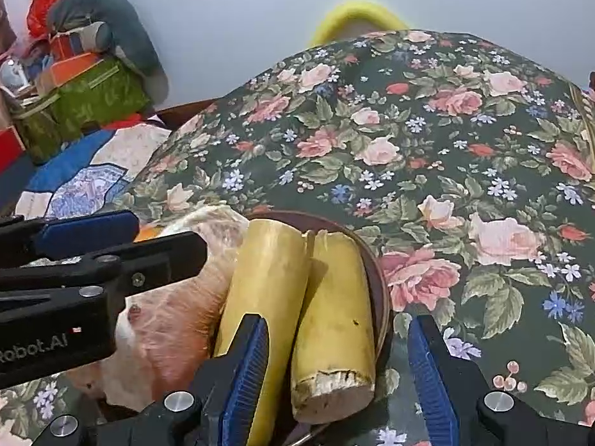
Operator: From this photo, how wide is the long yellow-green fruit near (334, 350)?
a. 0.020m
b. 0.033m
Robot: b
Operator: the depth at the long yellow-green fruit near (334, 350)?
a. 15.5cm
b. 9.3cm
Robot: a
